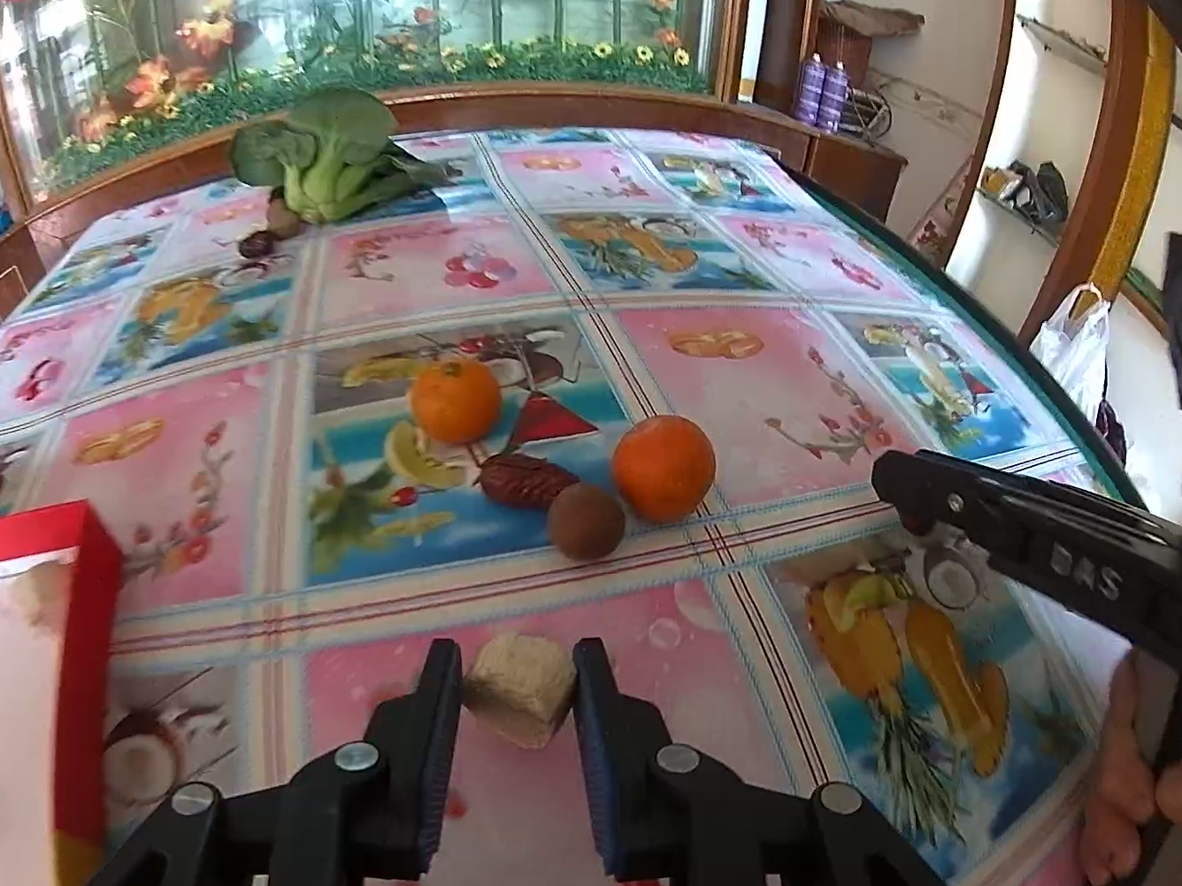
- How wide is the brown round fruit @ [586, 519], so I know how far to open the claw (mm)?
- I'd estimate 23 millimetres.
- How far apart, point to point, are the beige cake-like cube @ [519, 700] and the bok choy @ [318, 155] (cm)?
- It's about 36.7 centimetres.
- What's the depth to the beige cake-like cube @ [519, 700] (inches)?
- Approximately 4.1 inches.
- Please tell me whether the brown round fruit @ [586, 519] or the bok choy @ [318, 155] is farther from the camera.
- Looks like the bok choy.
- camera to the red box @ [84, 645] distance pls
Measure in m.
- The depth is 0.121 metres.
